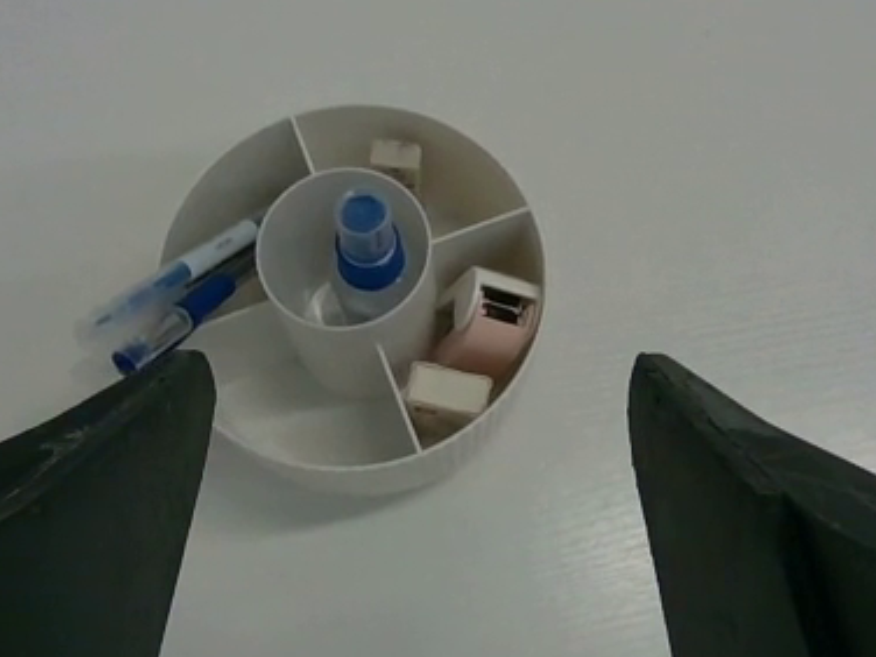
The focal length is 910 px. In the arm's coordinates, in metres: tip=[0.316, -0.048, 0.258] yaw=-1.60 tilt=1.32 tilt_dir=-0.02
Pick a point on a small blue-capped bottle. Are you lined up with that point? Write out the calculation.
Small blue-capped bottle: pixel (369, 280)
Where the gripper would land, going straight down: (444, 570)
Gap right in the picture: about -0.023 m
Gap up in the picture: about 0.076 m
Picture right, in the arm's axes = (cos(yaw), sin(yaw)) = (cos(-1.60), sin(-1.60)) = (-0.029, -1.000)
Picture up, in the arm's axes = (-sin(yaw), cos(yaw)) = (1.000, -0.029)
Move = gap right * picture right + gap up * picture up = -0.023 * (-0.029, -1.000) + 0.076 * (1.000, -0.029) = (0.077, 0.021) m
Goal = tip + move = (0.316, -0.048) + (0.077, 0.021) = (0.393, -0.027) m
Length of the move = sqrt(0.077^2 + 0.021^2) = 0.080 m
Lined up (within 0.02 m)? 0.080 >= 0.02, so no
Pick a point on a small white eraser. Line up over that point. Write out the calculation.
Small white eraser: pixel (448, 399)
Where the gripper would land, going straight down: (444, 570)
Gap right in the picture: about 0.003 m
Gap up in the picture: about 0.049 m
Picture right, in the arm's axes = (cos(yaw), sin(yaw)) = (cos(-1.60), sin(-1.60)) = (-0.029, -1.000)
Picture up, in the arm's axes = (-sin(yaw), cos(yaw)) = (1.000, -0.029)
Move = gap right * picture right + gap up * picture up = 0.003 * (-0.029, -1.000) + 0.049 * (1.000, -0.029) = (0.049, -0.004) m
Goal = tip + move = (0.316, -0.048) + (0.049, -0.004) = (0.365, -0.052) m
Length of the move = sqrt(0.049^2 + (-0.004)^2) = 0.049 m
Lined up to begin with (within 0.02 m)? 0.049 >= 0.02, so no
